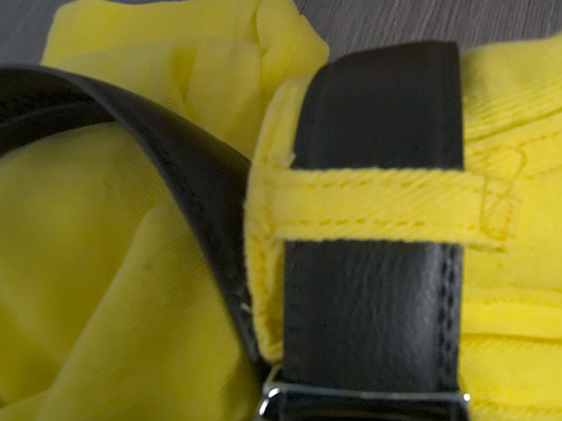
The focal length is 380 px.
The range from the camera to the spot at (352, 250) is 6.6 centimetres.
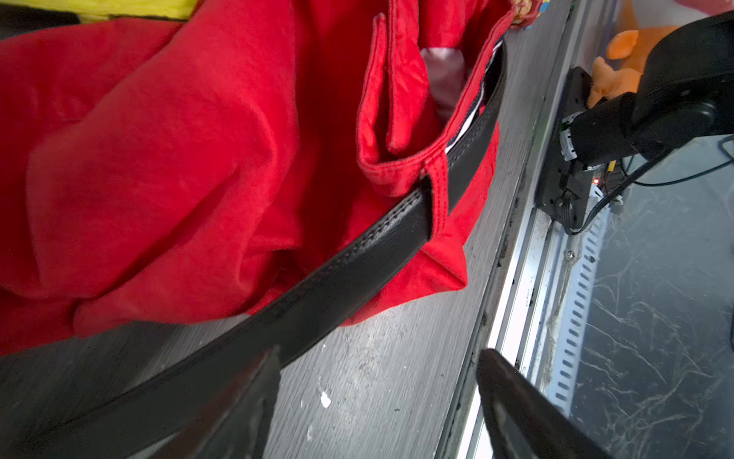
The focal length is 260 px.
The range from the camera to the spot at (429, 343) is 24.3 centimetres.
